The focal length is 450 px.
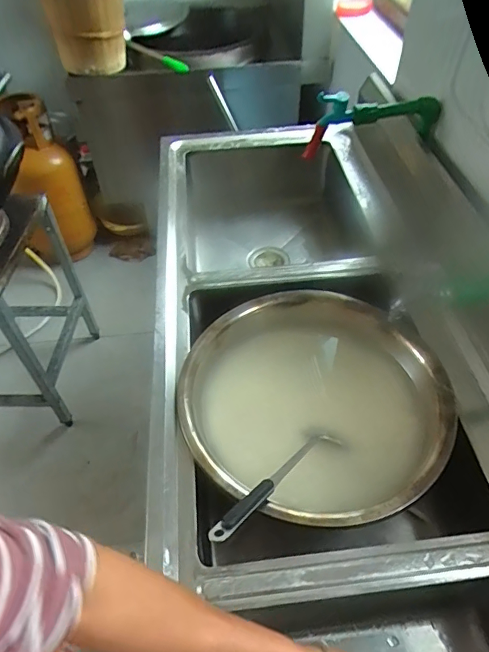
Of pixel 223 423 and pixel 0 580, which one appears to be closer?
pixel 0 580

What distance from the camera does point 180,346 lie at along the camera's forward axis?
2.477ft

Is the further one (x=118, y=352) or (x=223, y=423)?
(x=118, y=352)

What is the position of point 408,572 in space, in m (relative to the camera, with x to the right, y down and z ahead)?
(0.194, 0.292, 0.537)

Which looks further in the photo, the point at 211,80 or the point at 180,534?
the point at 211,80

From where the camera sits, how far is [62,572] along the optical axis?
0.315 m

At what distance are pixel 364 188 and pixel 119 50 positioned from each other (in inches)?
38.70

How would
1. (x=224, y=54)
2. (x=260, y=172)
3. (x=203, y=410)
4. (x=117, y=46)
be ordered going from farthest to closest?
(x=224, y=54), (x=117, y=46), (x=260, y=172), (x=203, y=410)

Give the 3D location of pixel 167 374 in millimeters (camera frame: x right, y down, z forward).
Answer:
(-123, 77, 718)

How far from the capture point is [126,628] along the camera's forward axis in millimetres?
348

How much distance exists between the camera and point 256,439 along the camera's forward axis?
689 millimetres

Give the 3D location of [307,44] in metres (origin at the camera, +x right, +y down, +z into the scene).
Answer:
(0.195, -0.878, 1.412)

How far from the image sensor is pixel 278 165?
1.232m

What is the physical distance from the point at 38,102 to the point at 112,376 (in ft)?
3.143

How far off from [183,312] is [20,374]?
106.7 centimetres

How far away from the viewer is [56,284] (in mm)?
1839

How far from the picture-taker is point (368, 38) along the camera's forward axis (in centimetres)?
131.7

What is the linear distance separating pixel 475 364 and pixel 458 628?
0.384m

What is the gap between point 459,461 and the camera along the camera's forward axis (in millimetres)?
937

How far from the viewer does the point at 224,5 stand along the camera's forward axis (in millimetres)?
1711

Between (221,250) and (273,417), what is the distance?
0.587 m

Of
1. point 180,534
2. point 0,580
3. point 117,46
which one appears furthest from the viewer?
point 117,46

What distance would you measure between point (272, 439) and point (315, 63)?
1.319 meters
